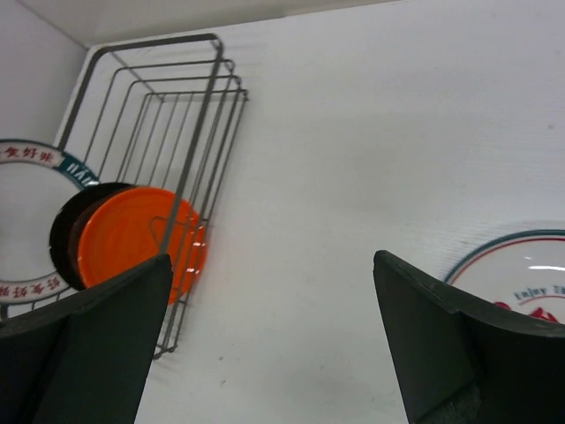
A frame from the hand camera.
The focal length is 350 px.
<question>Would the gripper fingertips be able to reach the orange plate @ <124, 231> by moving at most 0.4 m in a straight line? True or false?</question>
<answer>True</answer>
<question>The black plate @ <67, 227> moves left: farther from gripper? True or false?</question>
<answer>True</answer>
